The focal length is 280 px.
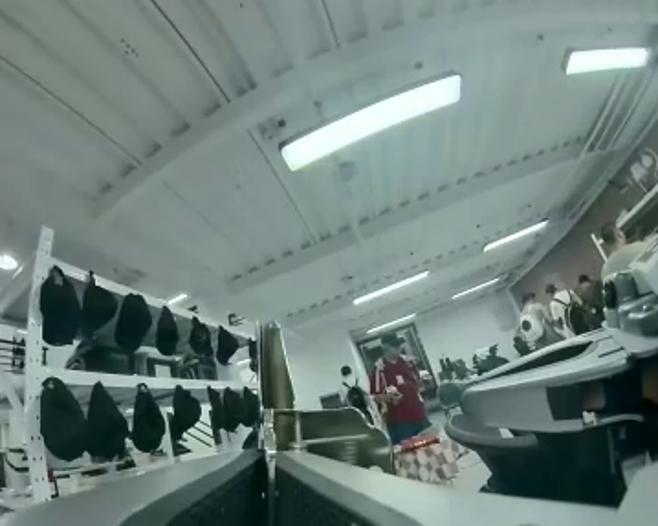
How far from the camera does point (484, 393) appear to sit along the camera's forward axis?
0.499 feet

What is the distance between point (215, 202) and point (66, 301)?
5.588 ft

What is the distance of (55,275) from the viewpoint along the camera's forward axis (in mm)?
669

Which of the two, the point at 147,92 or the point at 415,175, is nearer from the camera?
the point at 147,92

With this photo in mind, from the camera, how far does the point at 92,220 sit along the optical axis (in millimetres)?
1570

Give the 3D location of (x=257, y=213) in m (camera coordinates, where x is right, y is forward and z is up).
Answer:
(-0.655, 2.562, 0.480)

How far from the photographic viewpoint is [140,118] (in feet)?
4.521

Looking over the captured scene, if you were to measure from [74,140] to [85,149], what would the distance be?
0.314 feet

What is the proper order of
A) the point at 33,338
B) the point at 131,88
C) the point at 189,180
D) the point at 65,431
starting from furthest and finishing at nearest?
the point at 189,180
the point at 131,88
the point at 33,338
the point at 65,431

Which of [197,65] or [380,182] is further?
[380,182]

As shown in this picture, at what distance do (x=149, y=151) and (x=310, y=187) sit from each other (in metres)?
1.383

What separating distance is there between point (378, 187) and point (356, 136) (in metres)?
1.204

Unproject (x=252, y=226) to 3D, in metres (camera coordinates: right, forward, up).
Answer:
(-0.747, 2.689, 0.380)

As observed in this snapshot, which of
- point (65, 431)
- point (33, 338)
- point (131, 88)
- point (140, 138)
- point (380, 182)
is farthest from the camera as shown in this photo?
point (380, 182)

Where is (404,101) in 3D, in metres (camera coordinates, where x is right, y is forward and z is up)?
(0.472, 1.624, 0.964)

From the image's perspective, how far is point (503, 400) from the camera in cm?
14.1

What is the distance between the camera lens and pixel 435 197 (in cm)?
332.1

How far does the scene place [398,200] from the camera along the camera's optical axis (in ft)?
10.533

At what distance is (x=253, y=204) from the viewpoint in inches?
95.85

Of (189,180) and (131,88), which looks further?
(189,180)

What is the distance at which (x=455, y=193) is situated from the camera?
329.5 centimetres

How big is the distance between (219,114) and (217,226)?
1.154 meters

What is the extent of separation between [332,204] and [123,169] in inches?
74.88
